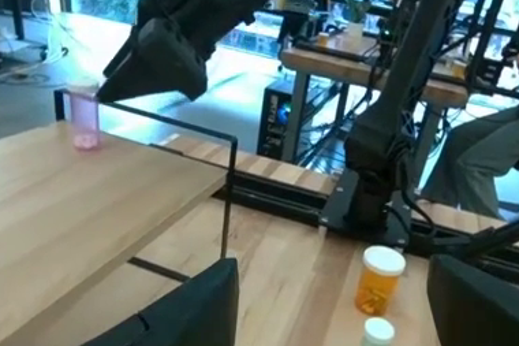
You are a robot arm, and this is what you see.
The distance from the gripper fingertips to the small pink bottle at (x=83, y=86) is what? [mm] 359 mm
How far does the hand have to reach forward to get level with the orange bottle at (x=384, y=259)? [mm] 330 mm
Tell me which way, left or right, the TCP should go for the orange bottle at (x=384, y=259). right
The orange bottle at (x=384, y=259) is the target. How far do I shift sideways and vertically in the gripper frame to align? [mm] right by 87 mm and down by 167 mm
